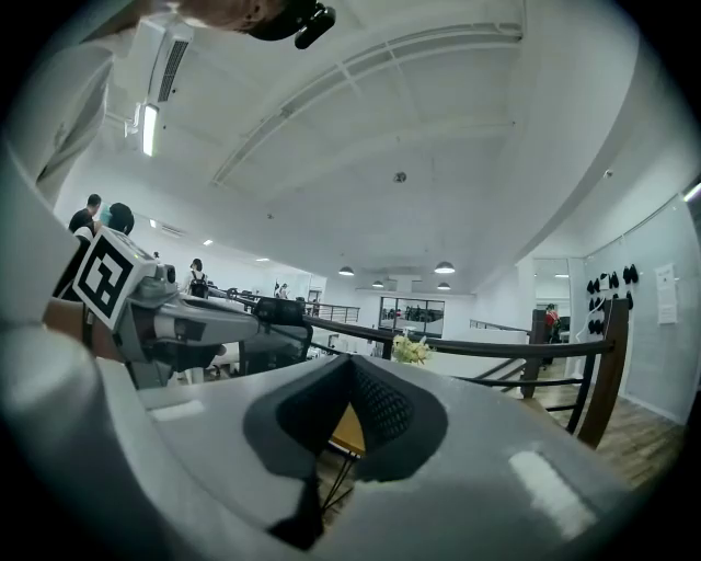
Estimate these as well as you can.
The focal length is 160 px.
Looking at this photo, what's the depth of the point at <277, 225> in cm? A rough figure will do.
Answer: 410cm
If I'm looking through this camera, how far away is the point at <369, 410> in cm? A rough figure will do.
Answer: 8cm
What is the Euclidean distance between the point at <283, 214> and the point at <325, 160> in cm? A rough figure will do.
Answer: 199cm
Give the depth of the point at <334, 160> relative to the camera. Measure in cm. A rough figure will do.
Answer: 249cm
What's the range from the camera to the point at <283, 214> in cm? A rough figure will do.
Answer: 393cm
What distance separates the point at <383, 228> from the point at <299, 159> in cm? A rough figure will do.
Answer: 255cm
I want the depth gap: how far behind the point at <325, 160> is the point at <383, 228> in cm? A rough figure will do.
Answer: 165cm
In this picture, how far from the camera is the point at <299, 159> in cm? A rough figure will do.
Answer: 249cm
